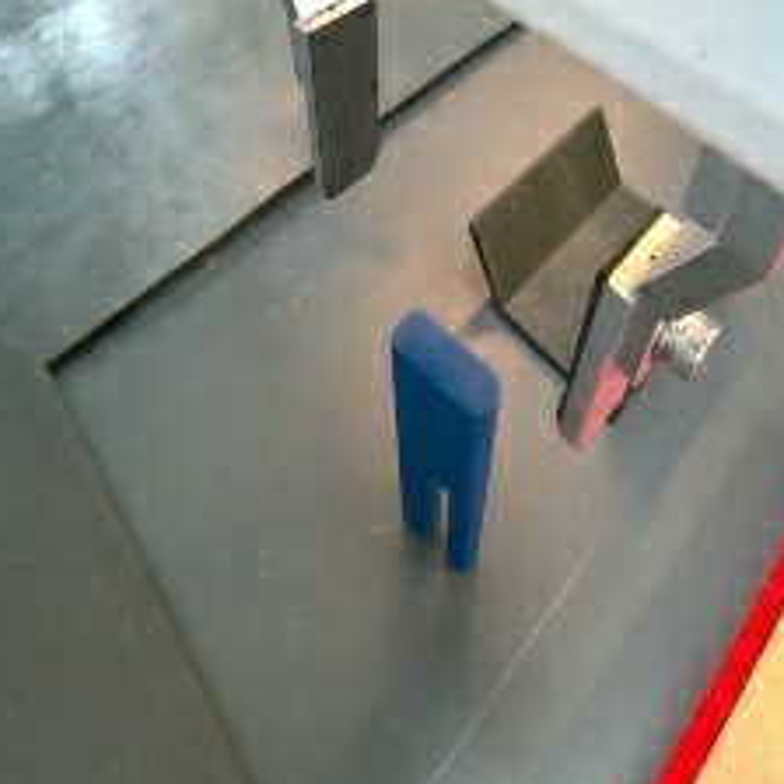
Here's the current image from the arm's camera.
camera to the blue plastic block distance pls About 176 millimeters.
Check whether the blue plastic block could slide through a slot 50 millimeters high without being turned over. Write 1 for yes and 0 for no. 0
